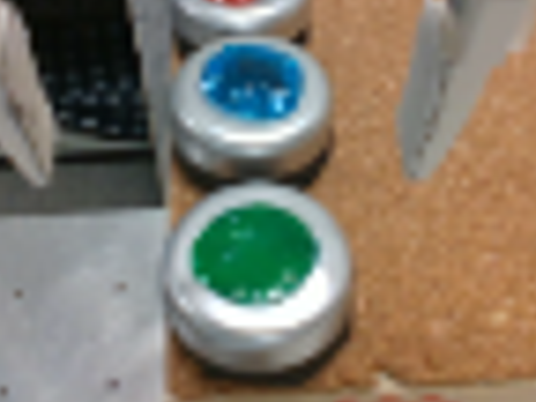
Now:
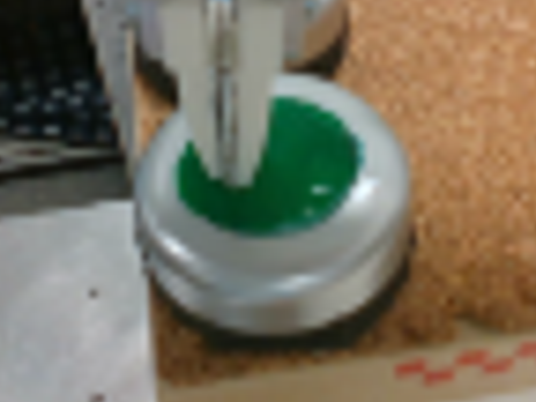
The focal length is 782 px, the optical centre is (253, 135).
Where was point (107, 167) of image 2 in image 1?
[139, 160]
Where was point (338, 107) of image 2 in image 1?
[305, 215]
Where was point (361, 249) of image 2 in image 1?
[309, 320]
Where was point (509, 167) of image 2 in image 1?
[435, 263]
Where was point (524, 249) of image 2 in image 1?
[434, 327]
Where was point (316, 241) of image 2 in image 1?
[280, 314]
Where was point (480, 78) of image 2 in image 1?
[426, 189]
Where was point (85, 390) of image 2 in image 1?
[104, 375]
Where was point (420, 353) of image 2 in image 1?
[351, 395]
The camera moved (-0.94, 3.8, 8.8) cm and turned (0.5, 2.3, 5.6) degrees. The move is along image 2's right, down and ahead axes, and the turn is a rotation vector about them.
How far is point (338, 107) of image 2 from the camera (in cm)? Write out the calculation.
Same point in image 1: (305, 215)
Lens distortion: small
Corrected for the turn = (305, 215) rotated by (-0.5, -2.3, -5.6) degrees = (281, 218)
Disparity in y = 218 - 107 = 111 px
Pixels from centre = 218 - 135 = 83 px
Depth = (focal length × move down - pixels from centre × move ahead) / disparity = (782 × 3.8 - 83 × 8.8) / 111 = (2971.6 - 730.4) / 111 = 2241.2 / 111 = 20.2 cm
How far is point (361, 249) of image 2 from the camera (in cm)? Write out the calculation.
Same point in image 1: (309, 320)
Lens distortion: small
Corrected for the turn = (309, 320) rotated by (-0.5, -2.3, -5.6) degrees = (296, 322)
Disparity in y = 322 - 249 = 73 px
Pixels from centre = 322 - 135 = 187 px
Depth = (focal length × move down - pixels from centre × move ahead) / disparity = (782 × 3.8 - 187 × 8.8) / 73 = (2971.6 - 1645.6) / 73 = 1326 / 73 = 18.2 cm
